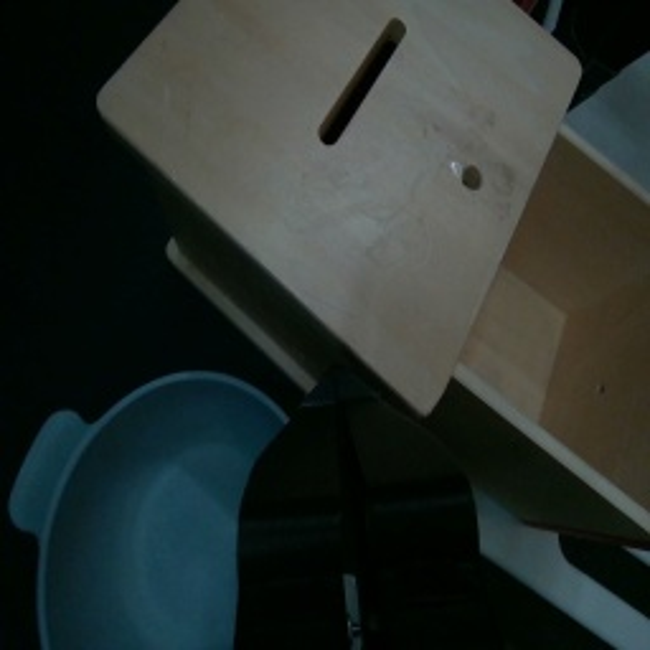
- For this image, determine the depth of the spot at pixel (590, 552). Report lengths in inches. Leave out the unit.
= 9.3
